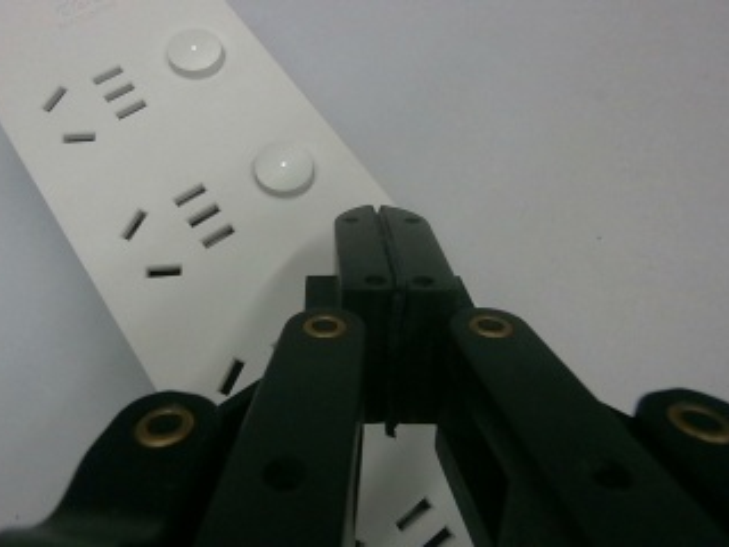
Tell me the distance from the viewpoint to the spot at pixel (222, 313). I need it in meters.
That's 0.107 m.

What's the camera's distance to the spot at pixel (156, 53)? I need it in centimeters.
Somewhere near 12.8 cm.

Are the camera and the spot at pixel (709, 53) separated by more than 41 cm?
no

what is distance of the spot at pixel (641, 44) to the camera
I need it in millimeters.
About 190 mm.

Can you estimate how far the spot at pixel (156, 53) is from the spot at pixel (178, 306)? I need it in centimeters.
It's about 7.1 cm.

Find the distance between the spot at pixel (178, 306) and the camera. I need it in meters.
Approximately 0.106 m.

